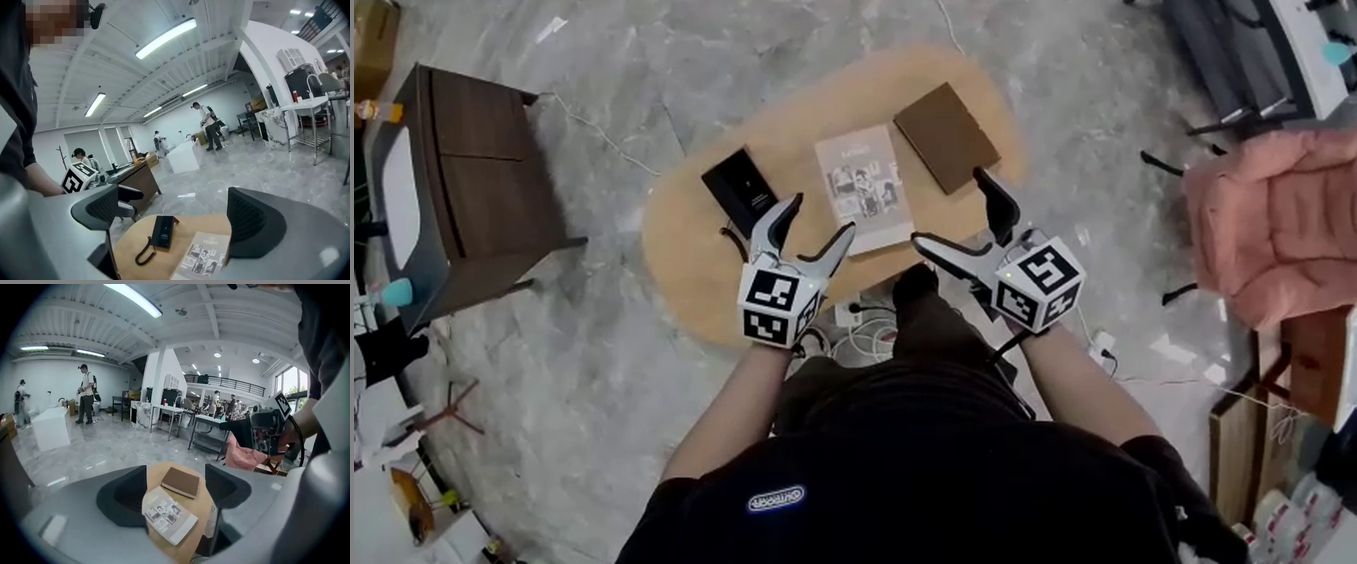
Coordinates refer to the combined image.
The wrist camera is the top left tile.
what is the distance from camera to pixel (x=142, y=98) minus the distance to pixel (x=179, y=71)
=> Approx. 0.88 m.
what is the distance from camera to pixel (x=183, y=139) minus the distance to pixel (x=212, y=126)
=> Approx. 2.44 m.
what is the distance from camera to pixel (x=154, y=121) minus the distance to pixel (x=230, y=120)
=> Approx. 0.99 m.
Let me know the depth of pixel (x=192, y=119).
=> Approx. 4.95 m.
